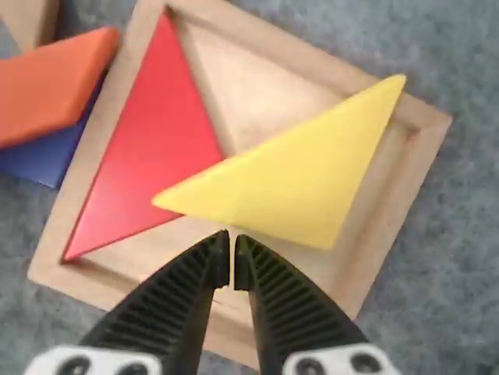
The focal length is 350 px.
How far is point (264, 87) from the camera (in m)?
0.139
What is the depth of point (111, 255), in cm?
14.7
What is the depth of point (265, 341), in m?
0.085
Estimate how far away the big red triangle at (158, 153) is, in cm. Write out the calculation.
Actual span ~ 3.6 cm
Edge pixels: (113, 135), (200, 170)
Span in pixels = sqrt((200 - 113)**2 + (170 - 135)**2) = 94 px
Distance = focal length * actual span / span in pixels = 350 * 3.6 / 94 = 13.4 cm
